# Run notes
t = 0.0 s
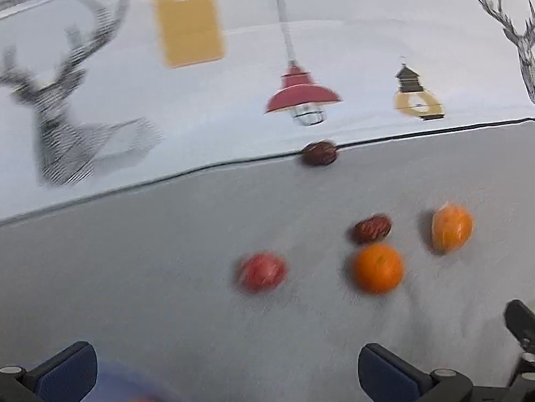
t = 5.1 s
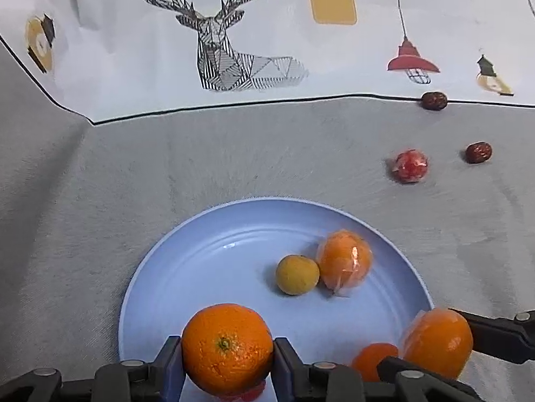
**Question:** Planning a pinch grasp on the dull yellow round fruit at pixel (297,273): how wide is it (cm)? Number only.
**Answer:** 2.9

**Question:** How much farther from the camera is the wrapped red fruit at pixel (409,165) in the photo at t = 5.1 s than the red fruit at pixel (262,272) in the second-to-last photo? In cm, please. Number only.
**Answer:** 4.7

